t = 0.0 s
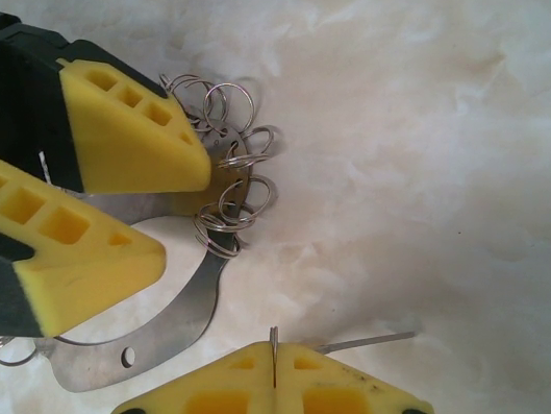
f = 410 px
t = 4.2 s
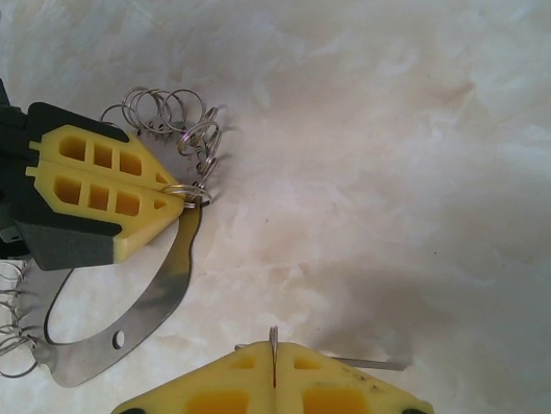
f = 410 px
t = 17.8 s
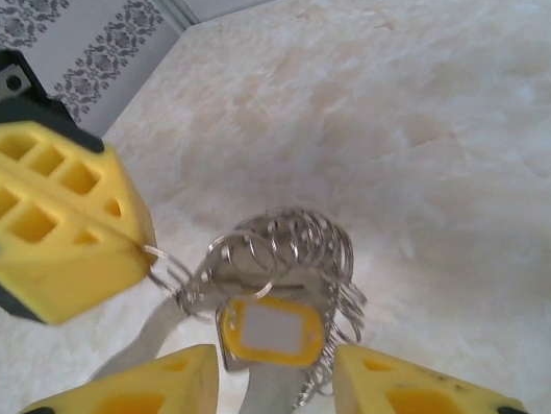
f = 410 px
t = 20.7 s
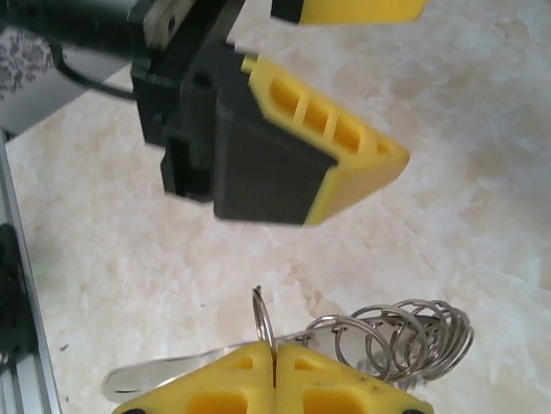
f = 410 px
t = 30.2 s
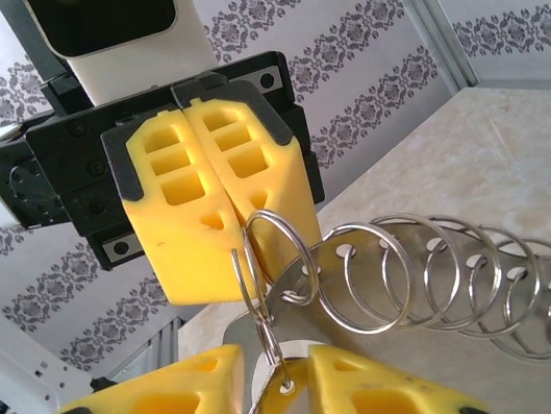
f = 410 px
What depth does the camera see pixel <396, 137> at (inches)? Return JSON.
{"value_in": 32}
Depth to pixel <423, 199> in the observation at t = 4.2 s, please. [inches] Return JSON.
{"value_in": 5}
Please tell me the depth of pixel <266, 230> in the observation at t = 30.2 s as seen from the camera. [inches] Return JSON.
{"value_in": 4}
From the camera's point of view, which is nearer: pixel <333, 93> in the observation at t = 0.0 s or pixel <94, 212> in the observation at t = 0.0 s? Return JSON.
{"value": "pixel <94, 212> in the observation at t = 0.0 s"}
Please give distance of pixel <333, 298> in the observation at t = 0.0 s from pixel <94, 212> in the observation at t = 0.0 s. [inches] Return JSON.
{"value_in": 3}
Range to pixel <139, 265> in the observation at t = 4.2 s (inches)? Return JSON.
{"value_in": 8}
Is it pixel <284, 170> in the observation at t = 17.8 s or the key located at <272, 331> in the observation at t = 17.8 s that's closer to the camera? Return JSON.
{"value": "key located at <272, 331> in the observation at t = 17.8 s"}
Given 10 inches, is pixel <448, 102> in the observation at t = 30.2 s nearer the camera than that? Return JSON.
{"value": false}
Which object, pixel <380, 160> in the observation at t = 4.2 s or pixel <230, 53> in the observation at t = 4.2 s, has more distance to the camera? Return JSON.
{"value": "pixel <230, 53> in the observation at t = 4.2 s"}
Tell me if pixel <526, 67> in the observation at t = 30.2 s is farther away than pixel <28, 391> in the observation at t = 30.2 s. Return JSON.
{"value": true}
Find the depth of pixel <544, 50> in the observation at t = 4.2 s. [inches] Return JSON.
{"value_in": 5}
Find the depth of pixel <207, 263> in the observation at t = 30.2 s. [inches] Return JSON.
{"value_in": 4}
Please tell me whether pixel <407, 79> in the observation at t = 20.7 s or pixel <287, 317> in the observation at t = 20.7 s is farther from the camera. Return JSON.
{"value": "pixel <407, 79> in the observation at t = 20.7 s"}
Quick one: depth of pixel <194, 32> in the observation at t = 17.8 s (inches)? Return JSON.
{"value_in": 30}
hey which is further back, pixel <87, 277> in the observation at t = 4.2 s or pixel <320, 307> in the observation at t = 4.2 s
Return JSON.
{"value": "pixel <87, 277> in the observation at t = 4.2 s"}
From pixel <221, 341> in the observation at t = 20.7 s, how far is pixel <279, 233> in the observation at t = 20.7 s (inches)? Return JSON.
{"value_in": 5}
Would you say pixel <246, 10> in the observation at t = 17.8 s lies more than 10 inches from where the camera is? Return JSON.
{"value": true}
